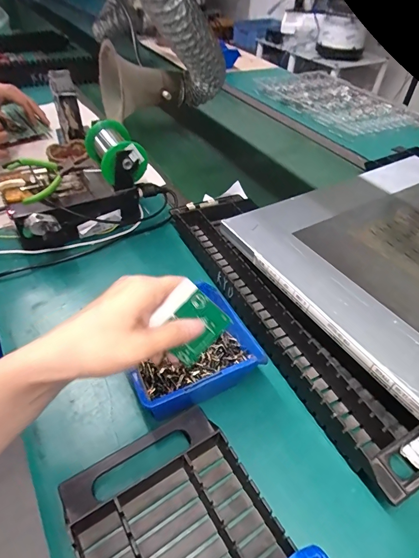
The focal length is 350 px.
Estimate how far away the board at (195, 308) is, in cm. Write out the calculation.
Opposite edges: (216, 304), (170, 354)
True span ≈ 5.3 cm
Span in the image = √((216 - 170)² + (354 - 304)²) = 68 px
Depth = focal length × true span / span in the image = 350 × 5.3 / 68 = 27.3 cm
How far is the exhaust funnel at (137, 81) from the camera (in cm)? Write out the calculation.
Opposite edges: (98, 81), (182, 81)
True span ≈ 19.9 cm
Span in the image = 182 - 98 = 84 px
Depth = focal length × true span / span in the image = 350 × 19.9 / 84 = 82.9 cm
